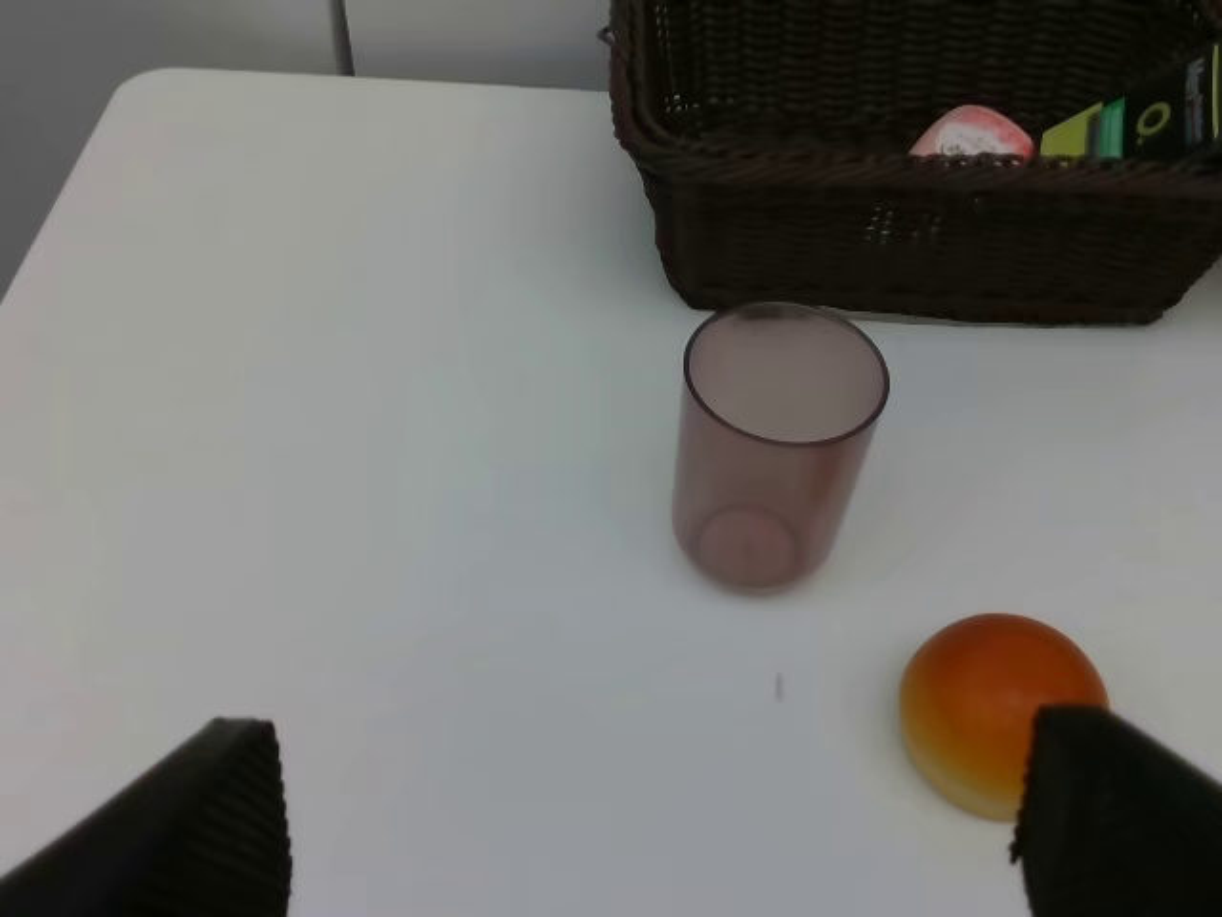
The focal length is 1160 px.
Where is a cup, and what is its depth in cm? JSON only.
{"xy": [778, 449], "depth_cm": 38.0}
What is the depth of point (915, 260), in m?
0.52
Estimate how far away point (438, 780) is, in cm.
40.3
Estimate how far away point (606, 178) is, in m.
0.63
